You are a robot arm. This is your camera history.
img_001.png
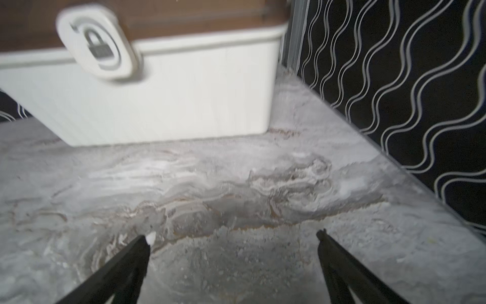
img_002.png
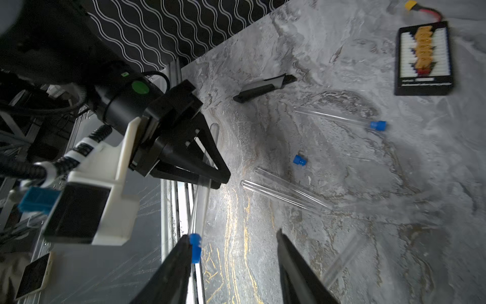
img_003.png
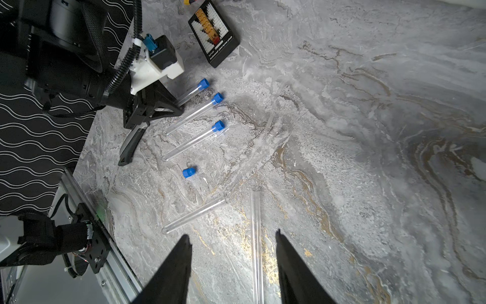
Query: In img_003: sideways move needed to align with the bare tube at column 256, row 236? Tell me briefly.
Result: I'd say 2.8 centimeters right.
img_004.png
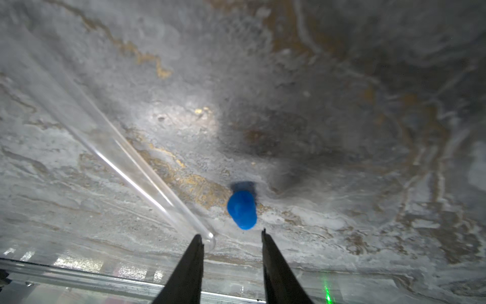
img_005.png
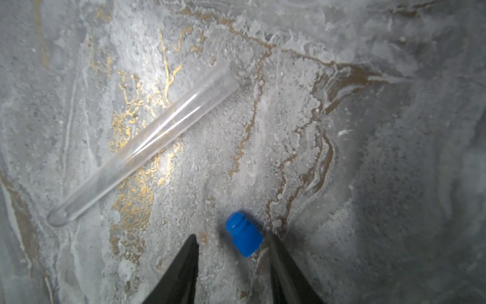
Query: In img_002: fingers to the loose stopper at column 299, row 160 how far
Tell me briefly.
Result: My estimate: 24.8 centimeters.
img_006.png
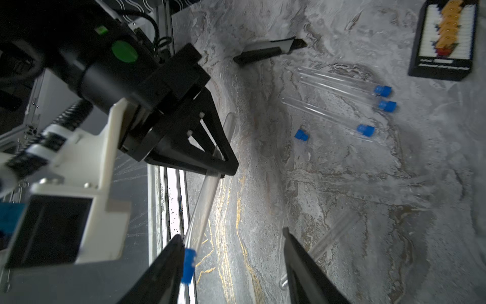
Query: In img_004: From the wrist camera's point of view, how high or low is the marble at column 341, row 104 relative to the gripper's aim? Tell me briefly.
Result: Moving 7.2 centimeters up aligns it.
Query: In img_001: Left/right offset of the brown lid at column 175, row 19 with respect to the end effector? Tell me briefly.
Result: 5.2 centimeters left, more or less.
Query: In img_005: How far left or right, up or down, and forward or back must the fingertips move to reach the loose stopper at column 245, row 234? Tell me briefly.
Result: 0.5 centimeters right, 0.1 centimeters up and 0.6 centimeters forward.
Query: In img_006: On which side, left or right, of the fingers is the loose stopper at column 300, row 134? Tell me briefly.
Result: The answer is right.
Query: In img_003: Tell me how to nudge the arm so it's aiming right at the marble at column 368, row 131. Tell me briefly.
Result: Approximately 16.2 centimeters right and 1.3 centimeters up.
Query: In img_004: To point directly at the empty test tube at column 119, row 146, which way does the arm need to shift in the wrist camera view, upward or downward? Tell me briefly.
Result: Move up in the image.
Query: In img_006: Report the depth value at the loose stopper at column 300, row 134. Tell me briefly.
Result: Estimated at 29.5 centimeters.
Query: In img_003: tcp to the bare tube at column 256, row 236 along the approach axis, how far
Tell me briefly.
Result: Estimated 10.3 centimeters.
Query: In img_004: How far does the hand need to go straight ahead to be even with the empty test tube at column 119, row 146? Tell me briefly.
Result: Looks like 2.2 centimeters.
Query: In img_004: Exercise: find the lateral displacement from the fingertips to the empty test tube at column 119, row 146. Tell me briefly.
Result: 6.6 centimeters left, roughly.
